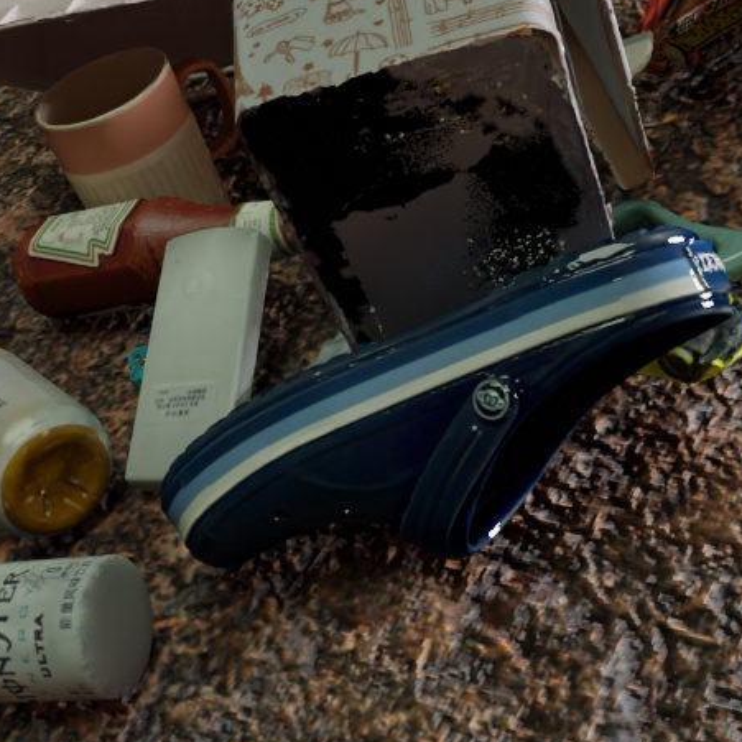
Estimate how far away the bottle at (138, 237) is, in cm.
82.2
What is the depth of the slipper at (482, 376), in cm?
62.0
